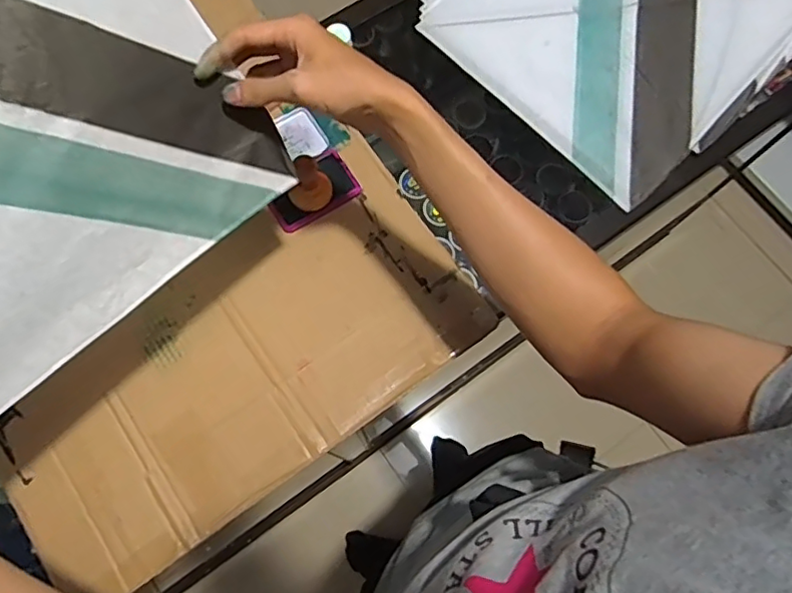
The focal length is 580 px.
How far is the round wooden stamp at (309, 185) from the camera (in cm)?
63.0
